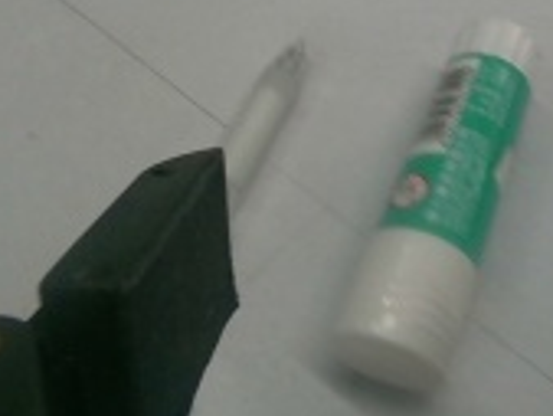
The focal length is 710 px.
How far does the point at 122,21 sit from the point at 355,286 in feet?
0.42

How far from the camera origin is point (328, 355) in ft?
0.55

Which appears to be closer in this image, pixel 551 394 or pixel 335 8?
pixel 551 394

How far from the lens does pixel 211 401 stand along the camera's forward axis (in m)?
0.17

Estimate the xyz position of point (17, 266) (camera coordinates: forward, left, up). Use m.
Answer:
(0.190, 0.063, -0.014)

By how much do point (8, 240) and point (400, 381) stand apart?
10.6cm

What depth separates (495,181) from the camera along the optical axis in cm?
16.1

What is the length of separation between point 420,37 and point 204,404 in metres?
0.12

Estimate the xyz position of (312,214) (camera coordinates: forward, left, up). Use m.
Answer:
(0.187, -0.010, -0.002)

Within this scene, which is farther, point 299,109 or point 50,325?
point 299,109

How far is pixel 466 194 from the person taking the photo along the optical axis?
0.16 metres

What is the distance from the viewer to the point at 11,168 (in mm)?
206

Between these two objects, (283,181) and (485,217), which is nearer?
(485,217)

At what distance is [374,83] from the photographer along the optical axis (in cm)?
20.8

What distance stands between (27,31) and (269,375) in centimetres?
13.9

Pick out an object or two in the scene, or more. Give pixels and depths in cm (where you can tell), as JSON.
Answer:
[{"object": "glue stick", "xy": [443, 198], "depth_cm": 15.5}, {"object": "clear pen", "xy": [256, 122]}]

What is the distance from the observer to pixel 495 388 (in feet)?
0.52

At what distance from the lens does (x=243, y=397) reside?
0.540 ft
